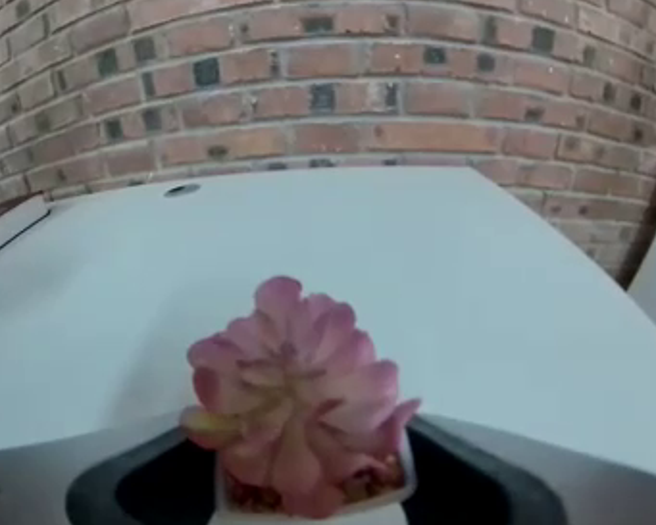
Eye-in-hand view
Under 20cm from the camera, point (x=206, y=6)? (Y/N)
N
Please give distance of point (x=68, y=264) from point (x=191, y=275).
18.4cm
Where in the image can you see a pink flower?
(x=297, y=393)
